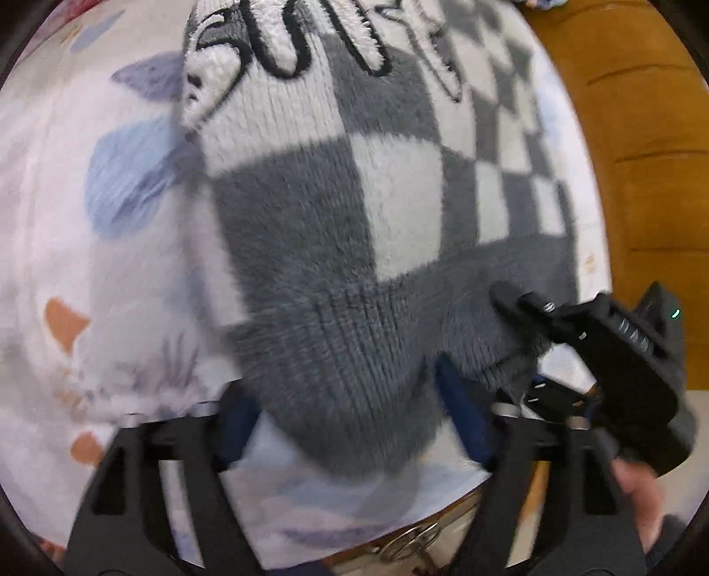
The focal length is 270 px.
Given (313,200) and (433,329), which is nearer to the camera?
(313,200)

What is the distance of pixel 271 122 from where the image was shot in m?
0.129

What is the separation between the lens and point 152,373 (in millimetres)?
111

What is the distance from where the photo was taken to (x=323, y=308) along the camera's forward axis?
0.503 ft

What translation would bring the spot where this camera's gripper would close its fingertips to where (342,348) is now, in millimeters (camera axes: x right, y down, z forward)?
(-8, 3, 28)

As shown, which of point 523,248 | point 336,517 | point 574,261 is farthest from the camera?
point 574,261

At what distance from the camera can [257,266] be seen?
0.458 feet

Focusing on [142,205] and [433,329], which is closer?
[142,205]

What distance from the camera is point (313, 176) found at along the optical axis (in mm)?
142

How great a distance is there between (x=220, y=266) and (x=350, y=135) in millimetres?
108

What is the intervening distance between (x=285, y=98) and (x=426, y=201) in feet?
0.374

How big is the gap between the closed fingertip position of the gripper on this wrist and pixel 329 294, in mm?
40

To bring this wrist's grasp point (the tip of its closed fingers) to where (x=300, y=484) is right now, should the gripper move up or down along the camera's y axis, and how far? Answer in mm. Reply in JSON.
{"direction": "down", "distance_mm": 110}

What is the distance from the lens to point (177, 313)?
0.421ft

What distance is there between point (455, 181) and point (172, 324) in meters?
0.215

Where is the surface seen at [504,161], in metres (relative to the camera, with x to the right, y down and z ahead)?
(0.143, -0.119, 0.213)

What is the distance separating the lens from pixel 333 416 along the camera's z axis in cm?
15.8

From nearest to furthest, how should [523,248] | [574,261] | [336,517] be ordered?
[336,517]
[523,248]
[574,261]

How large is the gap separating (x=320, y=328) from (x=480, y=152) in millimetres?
196

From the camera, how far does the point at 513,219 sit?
216 mm

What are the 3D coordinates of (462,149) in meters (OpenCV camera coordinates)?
(0.087, -0.110, 0.189)

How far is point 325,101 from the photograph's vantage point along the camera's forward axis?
0.137 m

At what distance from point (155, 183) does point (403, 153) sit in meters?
0.155

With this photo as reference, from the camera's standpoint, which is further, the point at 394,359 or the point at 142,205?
the point at 394,359

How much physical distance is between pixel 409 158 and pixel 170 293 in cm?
17.1

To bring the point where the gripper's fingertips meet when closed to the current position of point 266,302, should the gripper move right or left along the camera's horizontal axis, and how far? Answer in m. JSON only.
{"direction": "left", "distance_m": 0.049}

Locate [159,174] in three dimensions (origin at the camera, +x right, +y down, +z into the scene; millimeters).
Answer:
(-111, -62, 113)
